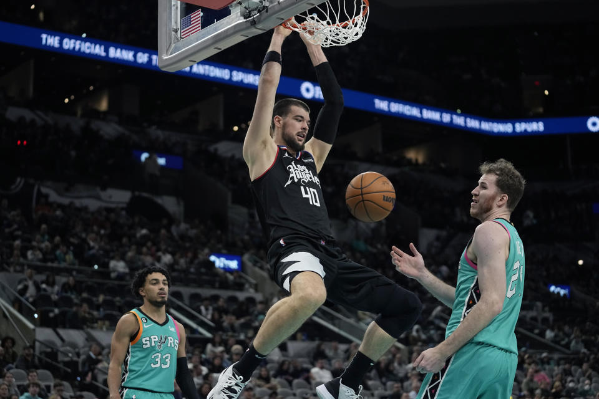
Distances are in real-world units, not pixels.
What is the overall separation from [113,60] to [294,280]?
23.1 meters

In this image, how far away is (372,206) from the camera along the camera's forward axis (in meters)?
6.03

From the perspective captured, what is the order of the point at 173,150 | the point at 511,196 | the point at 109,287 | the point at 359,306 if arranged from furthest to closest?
the point at 173,150
the point at 109,287
the point at 359,306
the point at 511,196

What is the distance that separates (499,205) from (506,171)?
22 cm

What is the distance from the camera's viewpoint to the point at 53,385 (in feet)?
38.5

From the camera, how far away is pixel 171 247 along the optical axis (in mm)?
20859

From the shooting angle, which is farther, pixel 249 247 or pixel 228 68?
pixel 228 68

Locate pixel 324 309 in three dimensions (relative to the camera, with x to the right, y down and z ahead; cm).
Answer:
(66, 293, 1928)

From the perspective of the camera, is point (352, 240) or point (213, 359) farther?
point (352, 240)

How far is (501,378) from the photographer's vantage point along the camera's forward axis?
14.0ft

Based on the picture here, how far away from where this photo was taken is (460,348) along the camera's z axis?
4270 millimetres

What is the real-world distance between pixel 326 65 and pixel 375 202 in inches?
49.6

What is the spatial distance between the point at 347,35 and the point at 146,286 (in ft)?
10.5

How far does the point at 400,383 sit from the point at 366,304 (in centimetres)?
1116

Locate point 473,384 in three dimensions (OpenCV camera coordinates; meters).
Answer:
(1.02, 1.09, 4.26)

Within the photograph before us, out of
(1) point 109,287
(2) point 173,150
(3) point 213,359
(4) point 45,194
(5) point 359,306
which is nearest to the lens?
(5) point 359,306

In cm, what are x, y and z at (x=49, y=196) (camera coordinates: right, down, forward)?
(-809, -11, 2348)

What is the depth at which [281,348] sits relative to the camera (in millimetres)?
17484

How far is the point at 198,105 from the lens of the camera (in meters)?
32.6

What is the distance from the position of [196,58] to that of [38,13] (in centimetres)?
2641

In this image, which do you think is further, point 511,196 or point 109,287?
point 109,287

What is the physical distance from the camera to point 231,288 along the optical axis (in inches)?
794

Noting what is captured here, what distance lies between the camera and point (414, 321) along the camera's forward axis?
17.8ft
